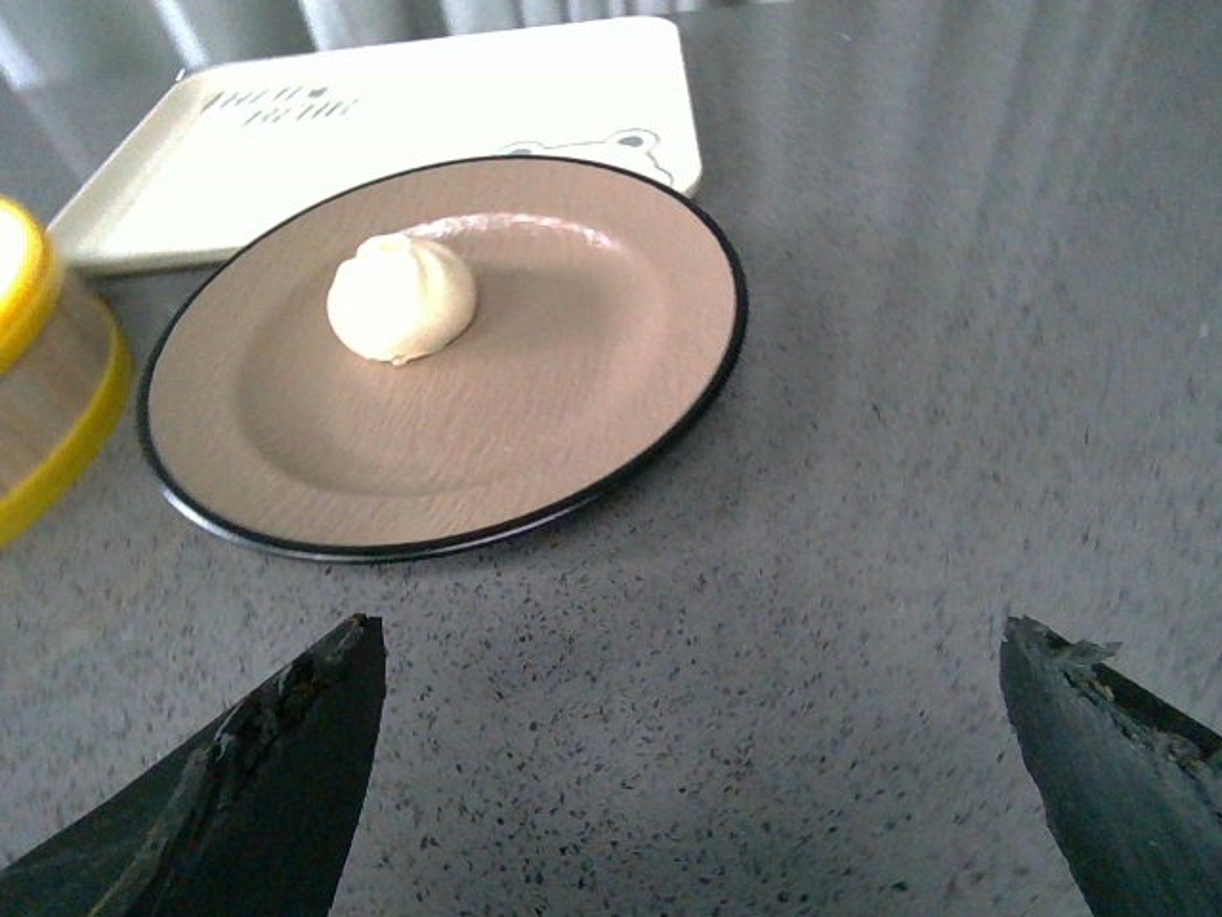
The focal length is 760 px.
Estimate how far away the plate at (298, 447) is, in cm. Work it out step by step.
True span ≈ 21.6 cm
Opposite edges: (148, 456), (737, 260)
Span in the image = √((737 - 148)² + (456 - 260)²) = 621 px
Distance = focal length · true span / span in the image = 760 · 21.6 / 621 = 26.4 cm
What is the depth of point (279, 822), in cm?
7.6
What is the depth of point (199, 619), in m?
0.263
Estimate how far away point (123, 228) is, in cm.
45.2
